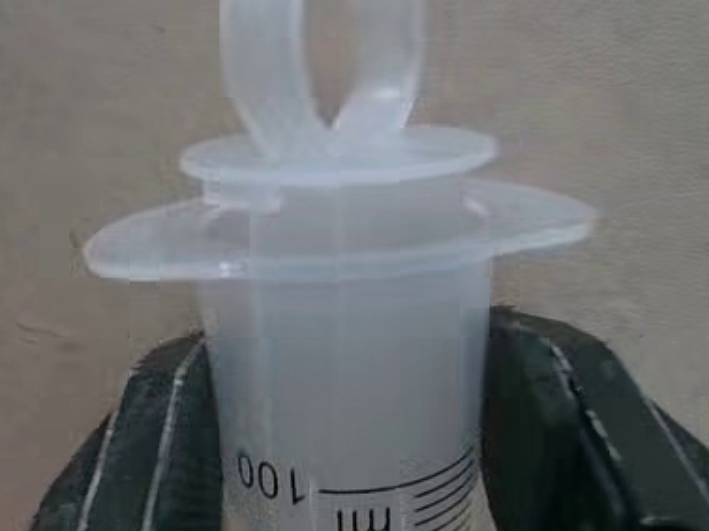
### Of the two, the surface at 83,181 and the surface at 295,340, which is closest to the camera?
The nearer one is the surface at 295,340.

### What's the distance to the surface at 411,413 from the camera position?
8.3 cm.

### the camera and the surface at 633,160 more than 6 cm apart?
yes

